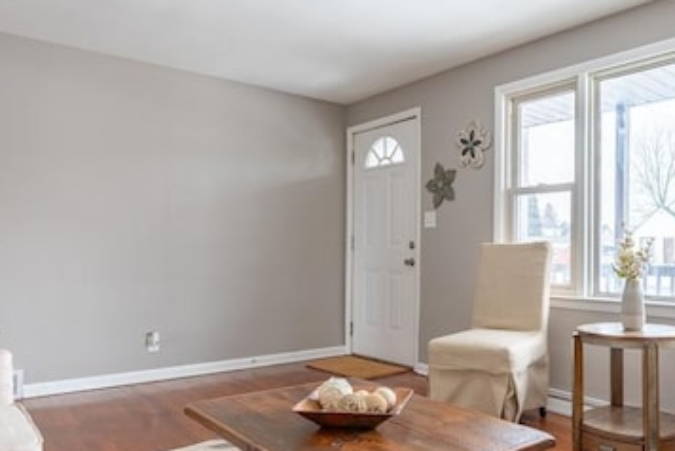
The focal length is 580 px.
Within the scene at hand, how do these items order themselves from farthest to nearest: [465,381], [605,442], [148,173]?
1. [148,173]
2. [465,381]
3. [605,442]

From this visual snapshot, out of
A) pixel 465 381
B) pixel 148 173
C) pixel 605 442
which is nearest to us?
pixel 605 442

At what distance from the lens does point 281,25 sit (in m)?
3.68

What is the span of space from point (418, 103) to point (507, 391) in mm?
2524

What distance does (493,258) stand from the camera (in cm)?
352

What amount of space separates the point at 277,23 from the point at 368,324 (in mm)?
2645

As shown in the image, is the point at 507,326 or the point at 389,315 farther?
the point at 389,315

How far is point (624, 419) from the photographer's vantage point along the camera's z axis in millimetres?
2490

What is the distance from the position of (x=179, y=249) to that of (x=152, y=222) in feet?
0.89

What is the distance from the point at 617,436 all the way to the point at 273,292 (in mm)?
3249

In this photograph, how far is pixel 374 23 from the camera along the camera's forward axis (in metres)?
3.55

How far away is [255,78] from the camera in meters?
4.84

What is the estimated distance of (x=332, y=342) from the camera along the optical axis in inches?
209

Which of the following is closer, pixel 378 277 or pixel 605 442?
pixel 605 442

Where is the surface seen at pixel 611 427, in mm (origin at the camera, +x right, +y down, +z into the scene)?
(1213, 898, 2390)

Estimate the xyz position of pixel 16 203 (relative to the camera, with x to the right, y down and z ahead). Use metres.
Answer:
(-1.98, -0.13, 4.14)

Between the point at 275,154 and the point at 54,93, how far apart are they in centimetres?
159

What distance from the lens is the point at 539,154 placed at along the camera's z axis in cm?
367

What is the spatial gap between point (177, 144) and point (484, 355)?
2.89 metres

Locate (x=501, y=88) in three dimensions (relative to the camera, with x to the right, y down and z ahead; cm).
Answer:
(112, -93, 385)

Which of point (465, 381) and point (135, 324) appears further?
point (135, 324)

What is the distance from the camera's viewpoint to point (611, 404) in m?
2.73

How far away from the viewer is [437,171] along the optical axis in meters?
4.38
